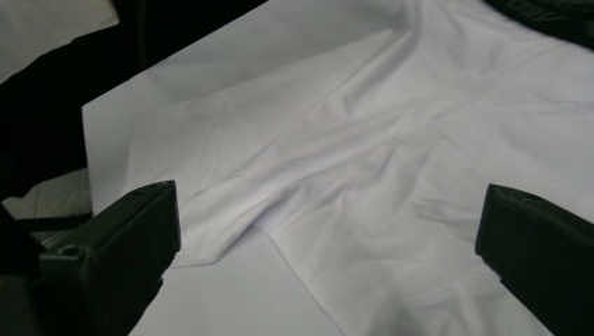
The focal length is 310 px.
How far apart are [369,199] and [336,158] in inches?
1.75

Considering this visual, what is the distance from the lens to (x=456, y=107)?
23.2cm

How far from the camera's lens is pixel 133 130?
0.340 m

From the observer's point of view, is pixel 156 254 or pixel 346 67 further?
pixel 346 67

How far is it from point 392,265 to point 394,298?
0.061ft

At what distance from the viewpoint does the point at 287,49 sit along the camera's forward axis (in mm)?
344

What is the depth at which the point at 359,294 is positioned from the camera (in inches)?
7.05

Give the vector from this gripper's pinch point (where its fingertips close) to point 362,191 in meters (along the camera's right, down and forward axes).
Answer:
(0.037, 0.010, 0.102)

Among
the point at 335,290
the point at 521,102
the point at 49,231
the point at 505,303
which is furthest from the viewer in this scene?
the point at 49,231

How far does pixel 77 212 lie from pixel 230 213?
129.3 cm

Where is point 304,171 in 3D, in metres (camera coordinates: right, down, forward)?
(0.006, 0.003, 0.240)

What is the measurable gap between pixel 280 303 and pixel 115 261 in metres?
0.148

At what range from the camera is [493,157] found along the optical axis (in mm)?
199

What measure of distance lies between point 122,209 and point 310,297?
14.4 centimetres

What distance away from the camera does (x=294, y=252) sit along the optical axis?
0.204 metres

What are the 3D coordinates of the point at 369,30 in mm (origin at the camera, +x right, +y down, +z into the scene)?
(77, -145, 320)

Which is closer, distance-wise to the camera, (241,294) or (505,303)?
(505,303)

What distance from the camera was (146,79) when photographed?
0.399 m

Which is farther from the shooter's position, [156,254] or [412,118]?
[412,118]

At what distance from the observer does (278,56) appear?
0.342 metres

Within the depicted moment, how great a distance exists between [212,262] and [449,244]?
0.158m

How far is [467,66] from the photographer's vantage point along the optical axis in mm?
252

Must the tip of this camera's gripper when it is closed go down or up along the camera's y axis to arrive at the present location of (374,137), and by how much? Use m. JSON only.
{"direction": "up", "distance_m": 0.030}

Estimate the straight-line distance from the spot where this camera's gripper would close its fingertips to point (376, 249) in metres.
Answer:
0.097

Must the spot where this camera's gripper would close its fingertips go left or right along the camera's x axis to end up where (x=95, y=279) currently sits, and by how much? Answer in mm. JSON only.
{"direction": "left", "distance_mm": 46}

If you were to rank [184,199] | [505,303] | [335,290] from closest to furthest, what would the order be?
[505,303] < [335,290] < [184,199]

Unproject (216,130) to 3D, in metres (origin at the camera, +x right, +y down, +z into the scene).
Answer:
(-0.079, -0.036, 0.300)
